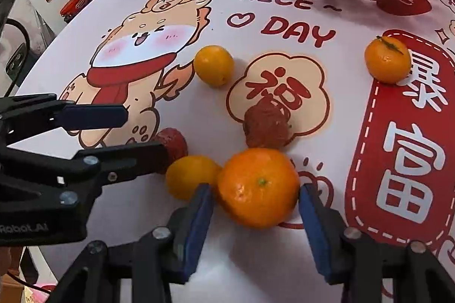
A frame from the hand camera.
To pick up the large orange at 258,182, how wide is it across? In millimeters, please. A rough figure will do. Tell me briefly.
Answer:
About 41 mm across.
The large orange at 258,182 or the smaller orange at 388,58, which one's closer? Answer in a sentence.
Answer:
The large orange is the nearer one.
